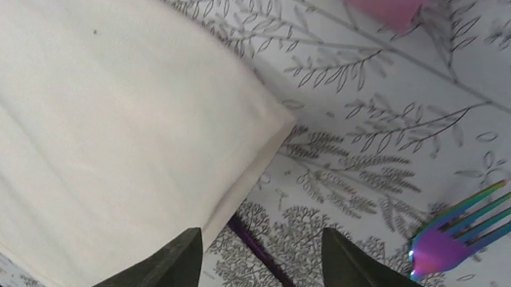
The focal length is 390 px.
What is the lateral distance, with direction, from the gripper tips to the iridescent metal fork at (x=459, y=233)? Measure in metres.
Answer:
Right by 0.084 metres.
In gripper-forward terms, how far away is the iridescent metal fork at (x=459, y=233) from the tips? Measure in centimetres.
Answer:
0.8 centimetres.
